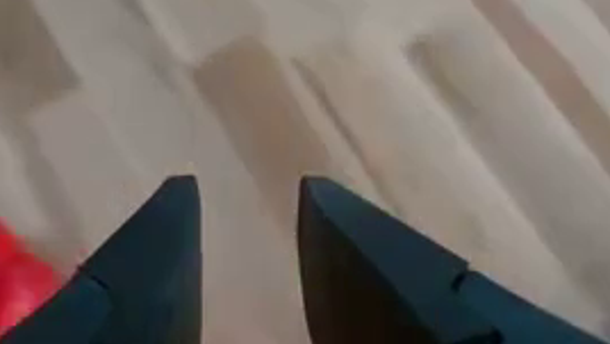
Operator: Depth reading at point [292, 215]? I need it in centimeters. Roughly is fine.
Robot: 33 cm.
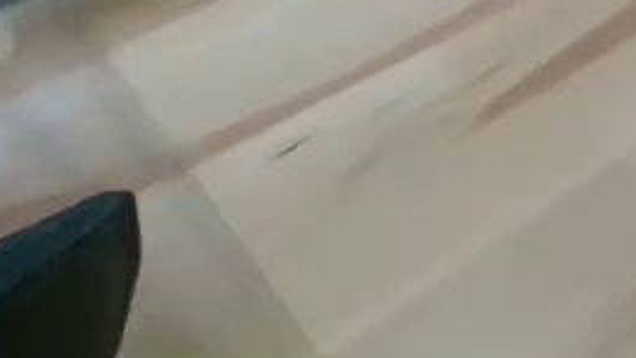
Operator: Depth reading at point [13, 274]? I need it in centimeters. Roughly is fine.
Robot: 8 cm.
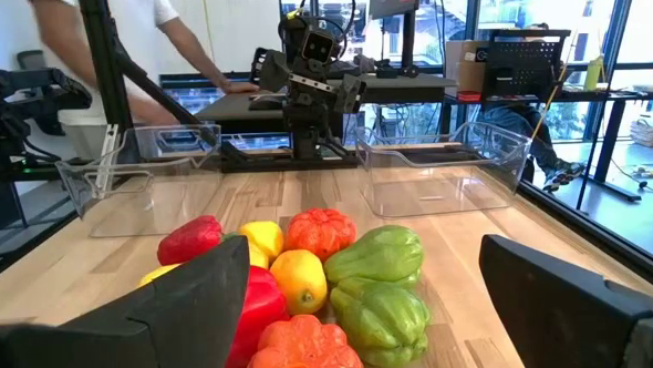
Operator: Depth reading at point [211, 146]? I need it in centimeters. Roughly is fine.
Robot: 71 cm.
